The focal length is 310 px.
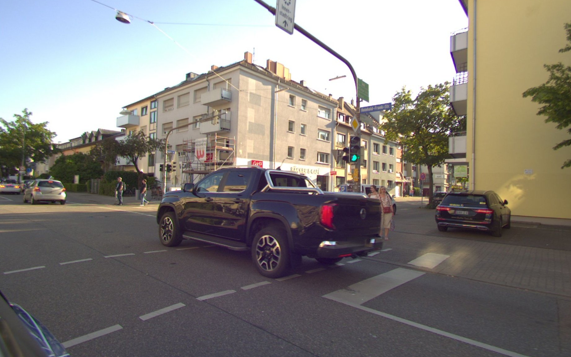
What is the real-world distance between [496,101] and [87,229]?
18068 mm

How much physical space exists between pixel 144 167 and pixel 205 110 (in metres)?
14.9

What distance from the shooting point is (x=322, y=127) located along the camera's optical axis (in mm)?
38621

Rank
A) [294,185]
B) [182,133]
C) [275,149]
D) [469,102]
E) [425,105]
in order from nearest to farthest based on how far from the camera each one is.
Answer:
[294,185] < [469,102] < [425,105] < [275,149] < [182,133]

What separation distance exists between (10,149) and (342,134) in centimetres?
4600

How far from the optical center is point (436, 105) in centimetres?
2528

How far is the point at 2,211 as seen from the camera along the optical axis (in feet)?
43.5

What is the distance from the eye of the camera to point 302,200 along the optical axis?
4.47m

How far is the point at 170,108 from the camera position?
37043 mm

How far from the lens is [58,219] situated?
1076 cm

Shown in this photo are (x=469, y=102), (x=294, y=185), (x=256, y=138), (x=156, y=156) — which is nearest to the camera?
(x=294, y=185)

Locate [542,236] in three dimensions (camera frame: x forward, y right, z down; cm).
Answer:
(995, 822, 180)

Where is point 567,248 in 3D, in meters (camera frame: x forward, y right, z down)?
(8.09, 7.32, 1.77)

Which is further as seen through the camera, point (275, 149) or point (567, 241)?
point (275, 149)

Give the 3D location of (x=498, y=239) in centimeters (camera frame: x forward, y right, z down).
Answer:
(929, 635, 178)

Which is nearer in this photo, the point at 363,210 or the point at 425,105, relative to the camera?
the point at 363,210

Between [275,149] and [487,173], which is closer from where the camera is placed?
[487,173]

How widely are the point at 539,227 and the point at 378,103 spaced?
8.82 metres

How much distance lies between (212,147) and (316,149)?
48.9 feet

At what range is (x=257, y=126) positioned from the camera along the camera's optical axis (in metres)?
30.2

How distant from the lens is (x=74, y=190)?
36.9 m

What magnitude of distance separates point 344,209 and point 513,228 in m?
11.1

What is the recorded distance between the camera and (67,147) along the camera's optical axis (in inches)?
2781
